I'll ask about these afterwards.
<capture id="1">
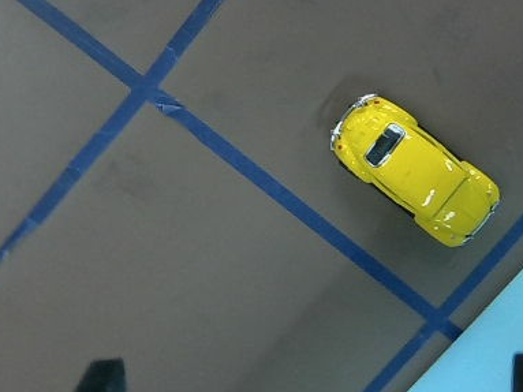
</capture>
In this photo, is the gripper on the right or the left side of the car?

left

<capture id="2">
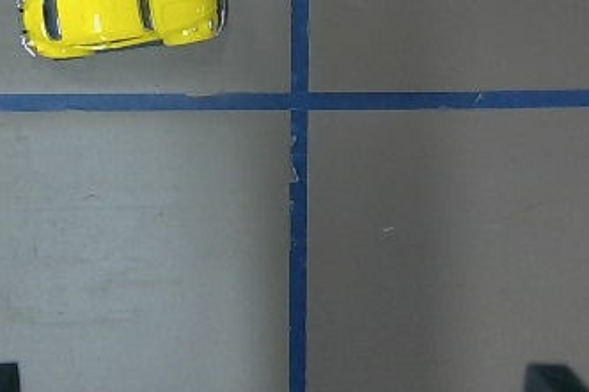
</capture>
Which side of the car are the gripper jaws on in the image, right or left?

right

